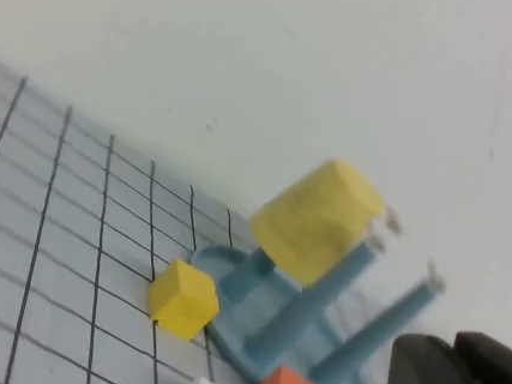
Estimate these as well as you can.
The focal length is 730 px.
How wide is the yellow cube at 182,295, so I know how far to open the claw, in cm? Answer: 4.7 centimetres or so.
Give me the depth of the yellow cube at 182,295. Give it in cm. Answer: Depth: 48.1 centimetres.
